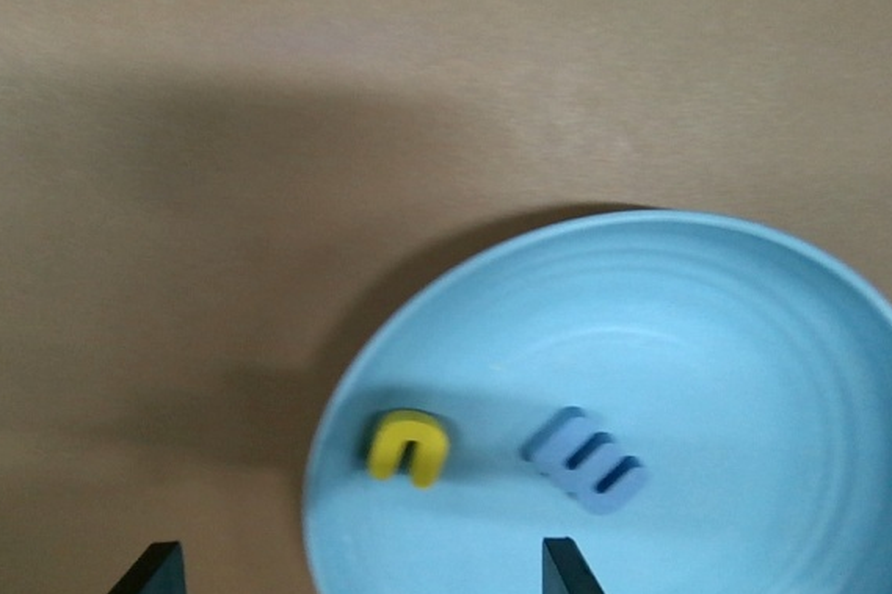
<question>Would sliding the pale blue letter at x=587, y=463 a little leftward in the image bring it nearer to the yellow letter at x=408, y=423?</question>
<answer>Yes</answer>
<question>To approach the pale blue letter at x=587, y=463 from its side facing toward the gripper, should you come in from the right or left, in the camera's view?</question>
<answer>Left</answer>
